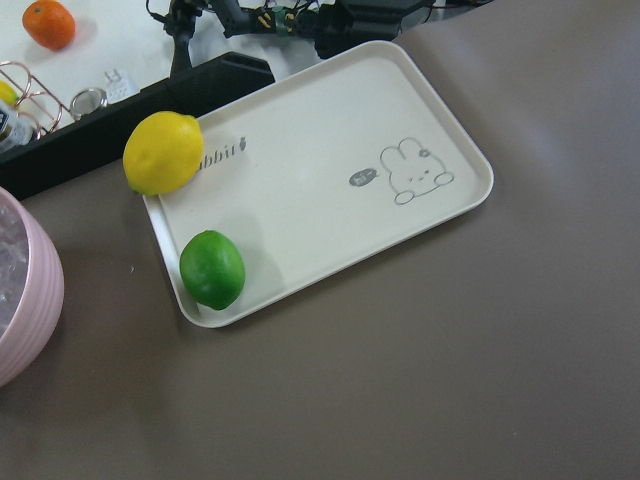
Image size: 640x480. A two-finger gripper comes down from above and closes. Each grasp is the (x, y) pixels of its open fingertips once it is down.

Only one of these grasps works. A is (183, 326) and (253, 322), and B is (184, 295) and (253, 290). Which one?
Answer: B

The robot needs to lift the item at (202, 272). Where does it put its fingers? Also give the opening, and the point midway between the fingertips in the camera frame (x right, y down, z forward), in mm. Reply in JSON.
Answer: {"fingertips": [[180, 293], [254, 252]], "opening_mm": 74, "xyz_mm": [-91, 27, 412]}

